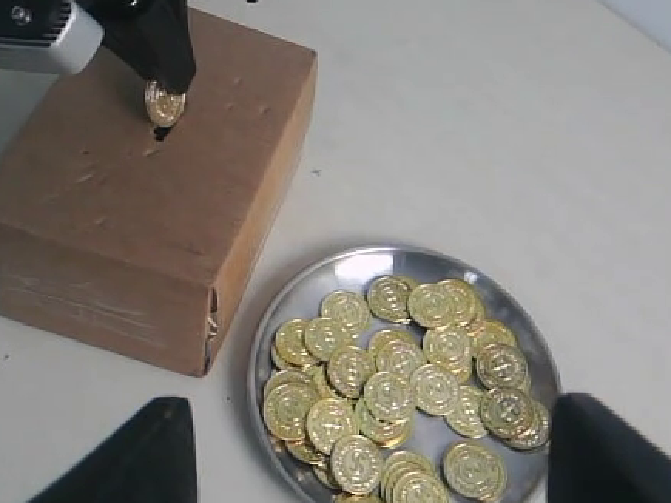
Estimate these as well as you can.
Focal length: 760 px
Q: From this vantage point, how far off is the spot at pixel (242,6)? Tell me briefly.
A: Close to 66.1 cm.
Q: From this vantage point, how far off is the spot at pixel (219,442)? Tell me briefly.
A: Close to 45.8 cm.
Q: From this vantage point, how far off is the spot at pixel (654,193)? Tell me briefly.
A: Close to 61.6 cm.
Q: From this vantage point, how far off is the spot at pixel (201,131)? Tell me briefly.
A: Close to 44.7 cm.
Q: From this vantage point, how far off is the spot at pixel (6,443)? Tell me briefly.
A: Close to 44.1 cm.
